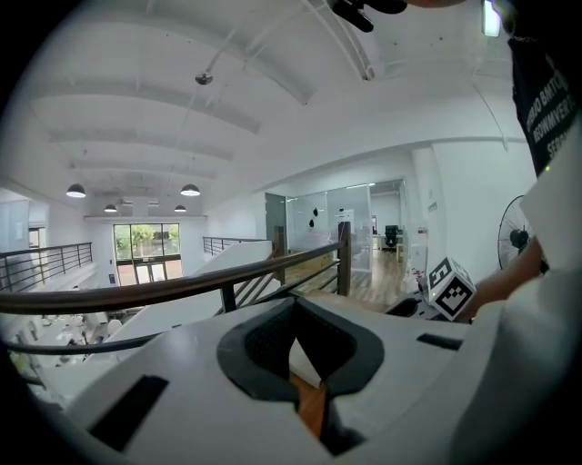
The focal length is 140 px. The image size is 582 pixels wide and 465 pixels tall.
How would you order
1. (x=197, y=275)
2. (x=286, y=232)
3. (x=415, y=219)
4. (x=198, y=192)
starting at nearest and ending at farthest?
(x=197, y=275)
(x=415, y=219)
(x=198, y=192)
(x=286, y=232)

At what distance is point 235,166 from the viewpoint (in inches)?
153.98

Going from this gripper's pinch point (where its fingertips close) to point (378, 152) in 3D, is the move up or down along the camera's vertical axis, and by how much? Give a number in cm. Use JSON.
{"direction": "up", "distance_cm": 114.0}

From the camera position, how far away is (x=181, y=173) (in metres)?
4.042

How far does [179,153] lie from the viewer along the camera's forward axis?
3129 millimetres

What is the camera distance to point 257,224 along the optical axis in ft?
12.570

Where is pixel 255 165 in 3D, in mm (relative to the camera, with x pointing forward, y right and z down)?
(3215, -958, -1664)

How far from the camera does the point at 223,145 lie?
11.465ft

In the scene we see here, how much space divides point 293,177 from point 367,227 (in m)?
2.460

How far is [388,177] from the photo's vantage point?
3.039 m

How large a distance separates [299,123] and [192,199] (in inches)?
240.15

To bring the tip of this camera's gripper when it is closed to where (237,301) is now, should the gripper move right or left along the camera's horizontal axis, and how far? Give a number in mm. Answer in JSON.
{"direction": "left", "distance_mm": 965}

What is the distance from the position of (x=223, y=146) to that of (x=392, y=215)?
754.6 cm

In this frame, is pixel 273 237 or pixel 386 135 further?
pixel 273 237

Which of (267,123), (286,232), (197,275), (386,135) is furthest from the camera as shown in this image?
(286,232)

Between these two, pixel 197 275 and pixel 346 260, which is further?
pixel 346 260

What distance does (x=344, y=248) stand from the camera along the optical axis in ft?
6.170

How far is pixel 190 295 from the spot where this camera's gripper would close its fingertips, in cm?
59.7

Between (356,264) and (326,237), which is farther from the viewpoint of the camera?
(326,237)

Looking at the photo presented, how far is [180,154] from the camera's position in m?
3.221

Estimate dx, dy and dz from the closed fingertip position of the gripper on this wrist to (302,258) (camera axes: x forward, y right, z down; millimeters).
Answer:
(933, 64, 156)

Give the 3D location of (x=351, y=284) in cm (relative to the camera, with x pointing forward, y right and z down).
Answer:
(284.3, 131.4, 120.6)

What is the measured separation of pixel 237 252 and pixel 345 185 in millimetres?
3398

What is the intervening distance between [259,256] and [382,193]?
6595 millimetres

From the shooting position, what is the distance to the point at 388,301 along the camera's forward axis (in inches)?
75.52

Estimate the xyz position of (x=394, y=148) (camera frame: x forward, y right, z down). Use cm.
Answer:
(139.8, 132.6, -109.1)

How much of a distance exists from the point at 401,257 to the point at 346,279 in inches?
143.07
